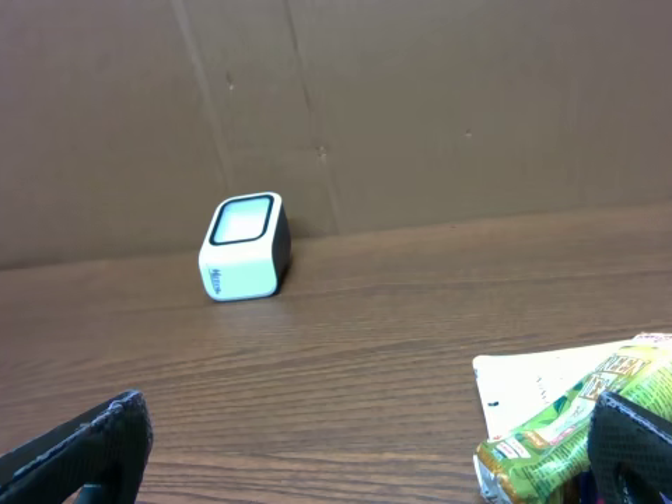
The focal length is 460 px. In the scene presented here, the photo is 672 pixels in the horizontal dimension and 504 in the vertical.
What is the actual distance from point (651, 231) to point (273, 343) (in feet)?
1.408

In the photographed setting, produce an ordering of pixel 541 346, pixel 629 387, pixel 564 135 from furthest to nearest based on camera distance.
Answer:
pixel 564 135
pixel 541 346
pixel 629 387

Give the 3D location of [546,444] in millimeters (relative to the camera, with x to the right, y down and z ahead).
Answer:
(106, 97, 222)

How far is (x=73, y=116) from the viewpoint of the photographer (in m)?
0.679

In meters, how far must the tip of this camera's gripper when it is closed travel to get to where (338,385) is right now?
0.291

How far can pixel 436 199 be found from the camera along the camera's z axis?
0.608 meters

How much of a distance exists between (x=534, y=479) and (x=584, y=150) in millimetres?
459

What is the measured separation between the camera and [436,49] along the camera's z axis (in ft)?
1.719

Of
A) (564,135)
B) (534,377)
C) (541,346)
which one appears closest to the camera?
(534,377)

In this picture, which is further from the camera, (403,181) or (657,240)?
(403,181)

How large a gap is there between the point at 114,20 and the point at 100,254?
0.372 metres

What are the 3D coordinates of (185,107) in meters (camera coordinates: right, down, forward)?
(-0.203, -0.197, 0.631)

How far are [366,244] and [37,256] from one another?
599mm

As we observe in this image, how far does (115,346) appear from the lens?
511 millimetres

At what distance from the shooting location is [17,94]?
683mm

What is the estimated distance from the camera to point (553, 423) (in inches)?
9.40

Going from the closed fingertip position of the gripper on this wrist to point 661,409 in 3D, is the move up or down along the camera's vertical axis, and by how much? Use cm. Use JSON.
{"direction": "down", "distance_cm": 4.1}

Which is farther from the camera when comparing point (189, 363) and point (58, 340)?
point (58, 340)

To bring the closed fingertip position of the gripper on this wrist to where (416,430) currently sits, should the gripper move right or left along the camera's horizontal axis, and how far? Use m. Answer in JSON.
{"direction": "right", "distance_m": 0.051}

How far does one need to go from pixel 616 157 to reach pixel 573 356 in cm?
33.3

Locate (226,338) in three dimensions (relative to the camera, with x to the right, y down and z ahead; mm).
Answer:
(-112, 89, 476)

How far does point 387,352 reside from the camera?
400mm

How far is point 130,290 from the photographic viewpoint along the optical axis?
63.5 cm

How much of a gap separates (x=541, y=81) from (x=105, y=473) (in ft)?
1.857

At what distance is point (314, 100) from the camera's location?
58.5 cm

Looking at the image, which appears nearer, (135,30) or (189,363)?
(189,363)

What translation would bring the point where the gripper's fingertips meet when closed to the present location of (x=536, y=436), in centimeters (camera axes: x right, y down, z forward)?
(10.0, 6.3, 13.8)
